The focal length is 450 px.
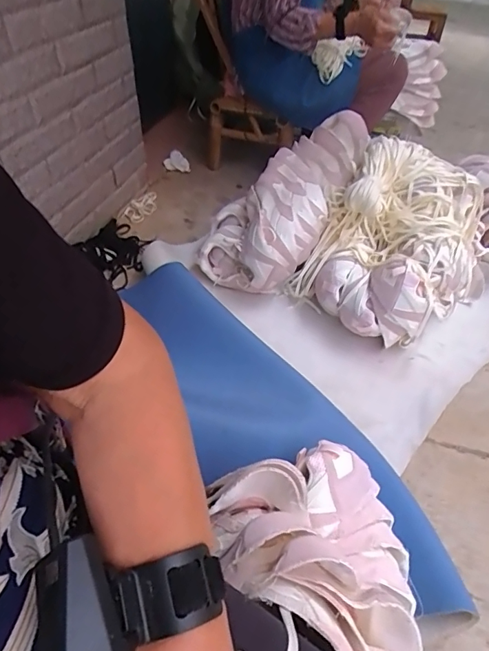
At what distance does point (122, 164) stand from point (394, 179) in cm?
73.7

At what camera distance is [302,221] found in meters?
0.985

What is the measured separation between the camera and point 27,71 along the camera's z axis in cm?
84.3

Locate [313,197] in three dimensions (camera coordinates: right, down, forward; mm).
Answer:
(156, -289, 1004)

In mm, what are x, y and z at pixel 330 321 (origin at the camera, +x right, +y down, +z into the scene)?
(208, -9, 1081)

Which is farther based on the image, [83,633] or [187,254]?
[187,254]

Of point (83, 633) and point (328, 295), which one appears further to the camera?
point (328, 295)

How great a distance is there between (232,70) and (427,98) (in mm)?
563

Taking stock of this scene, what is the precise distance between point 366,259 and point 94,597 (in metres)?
0.907

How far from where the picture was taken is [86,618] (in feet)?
0.685

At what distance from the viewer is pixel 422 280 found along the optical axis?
0.889 meters

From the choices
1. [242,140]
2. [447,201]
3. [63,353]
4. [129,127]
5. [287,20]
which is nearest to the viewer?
[63,353]

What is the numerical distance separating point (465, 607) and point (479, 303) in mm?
717

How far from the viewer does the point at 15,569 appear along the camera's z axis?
0.824 ft

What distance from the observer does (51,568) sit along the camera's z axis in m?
0.223

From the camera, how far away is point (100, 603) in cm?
21.6

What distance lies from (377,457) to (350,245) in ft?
1.605

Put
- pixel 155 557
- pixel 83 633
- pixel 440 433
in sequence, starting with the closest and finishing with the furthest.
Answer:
1. pixel 83 633
2. pixel 155 557
3. pixel 440 433

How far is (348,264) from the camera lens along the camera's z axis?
1.001 metres

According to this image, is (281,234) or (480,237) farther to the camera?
(480,237)

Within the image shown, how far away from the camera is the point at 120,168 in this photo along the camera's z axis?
49.23 inches

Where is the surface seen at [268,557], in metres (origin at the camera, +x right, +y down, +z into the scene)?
(0.023, 0.222, 0.427)

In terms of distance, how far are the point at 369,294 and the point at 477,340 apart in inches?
11.54
